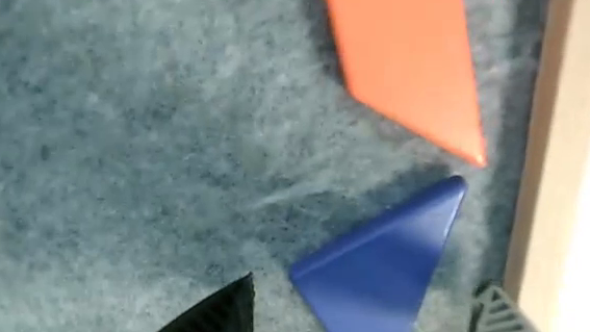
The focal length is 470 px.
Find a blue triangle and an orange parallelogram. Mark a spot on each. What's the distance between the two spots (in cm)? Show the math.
Blue triangle: at (364, 282), depth ≈ 11.9 cm
Orange parallelogram: at (399, 26), depth ≈ 9.4 cm
Difference in the image plane ≈ 5.4 cm
Depth difference = 11.9 − 9.4 = 2.5 cm
Distance = √(difference in the image plane² + depth difference²) = √(5.4² + 2.5²) = 6.0 cm
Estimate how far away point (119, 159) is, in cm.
11.6
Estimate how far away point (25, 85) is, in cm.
11.0
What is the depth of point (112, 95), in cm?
11.0
